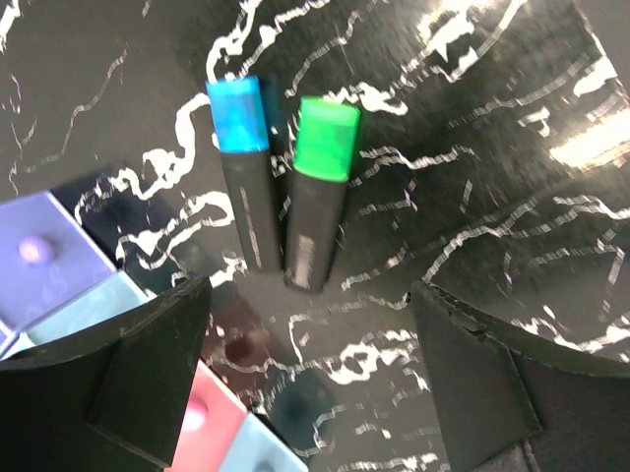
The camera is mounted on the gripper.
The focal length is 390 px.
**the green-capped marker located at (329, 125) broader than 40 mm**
No.

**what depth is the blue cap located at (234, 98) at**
Approximately 177 mm.

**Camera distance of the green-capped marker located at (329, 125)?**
It's about 169 mm away.

